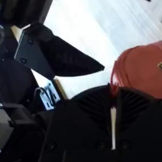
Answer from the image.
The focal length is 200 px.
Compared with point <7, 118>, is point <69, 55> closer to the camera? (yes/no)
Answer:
yes
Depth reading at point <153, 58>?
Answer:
Point <153, 58> lies at roughly 23.9 cm from the camera.
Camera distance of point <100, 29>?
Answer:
In this image, the depth of point <100, 29> is roughly 38.7 cm.
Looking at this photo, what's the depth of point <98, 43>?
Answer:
From the viewpoint of this photo, point <98, 43> is 39.5 cm away.
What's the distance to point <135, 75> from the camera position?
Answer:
The distance between the lens and point <135, 75> is 22.6 cm.
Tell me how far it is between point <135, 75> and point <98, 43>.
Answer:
The direct distance between point <135, 75> and point <98, 43> works out to 18.4 cm.
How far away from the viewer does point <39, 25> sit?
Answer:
The distance between the camera and point <39, 25> comes out to 24.4 cm.
